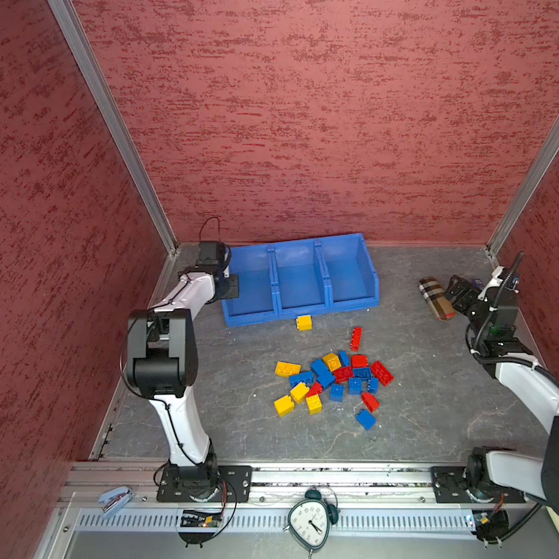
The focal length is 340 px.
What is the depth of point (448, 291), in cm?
81.1
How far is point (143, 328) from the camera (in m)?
0.53
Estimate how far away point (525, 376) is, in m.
0.56
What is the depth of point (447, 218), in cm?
117.9
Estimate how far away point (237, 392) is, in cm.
90.0
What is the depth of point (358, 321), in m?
1.04
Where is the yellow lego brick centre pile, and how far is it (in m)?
(331, 360), 0.921 m
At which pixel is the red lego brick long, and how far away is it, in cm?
(378, 369), 92.1 cm
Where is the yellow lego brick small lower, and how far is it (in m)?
(315, 406), 0.839 m
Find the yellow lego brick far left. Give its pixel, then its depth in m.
(286, 369), 0.925 m
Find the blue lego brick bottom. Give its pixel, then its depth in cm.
(364, 418), 86.1 cm
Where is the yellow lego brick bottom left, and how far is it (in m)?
(284, 406), 0.852 m
